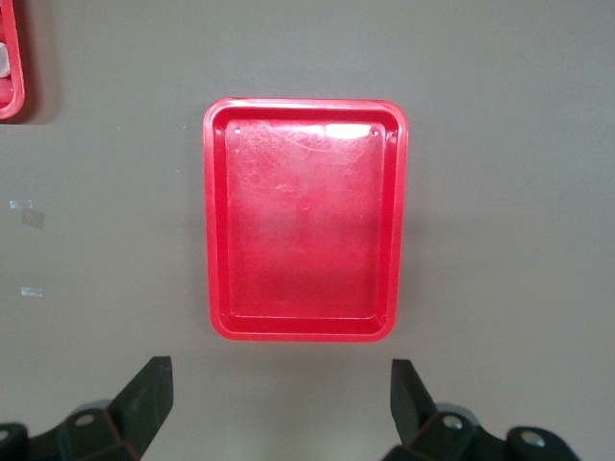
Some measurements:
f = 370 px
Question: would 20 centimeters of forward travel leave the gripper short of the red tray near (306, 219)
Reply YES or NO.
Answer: YES

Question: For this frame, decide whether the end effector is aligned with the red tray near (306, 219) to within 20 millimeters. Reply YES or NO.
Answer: NO

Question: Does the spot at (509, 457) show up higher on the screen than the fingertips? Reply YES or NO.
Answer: NO

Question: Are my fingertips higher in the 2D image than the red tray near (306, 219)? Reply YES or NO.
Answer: NO

